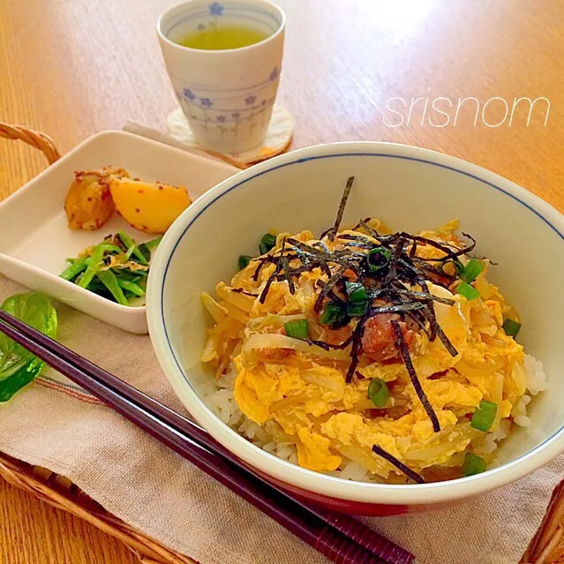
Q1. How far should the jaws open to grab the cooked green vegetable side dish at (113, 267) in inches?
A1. 2.0

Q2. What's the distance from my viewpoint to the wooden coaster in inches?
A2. 24.1

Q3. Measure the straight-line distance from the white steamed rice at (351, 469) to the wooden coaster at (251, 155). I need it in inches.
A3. 11.0

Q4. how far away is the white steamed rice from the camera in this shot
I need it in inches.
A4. 15.4

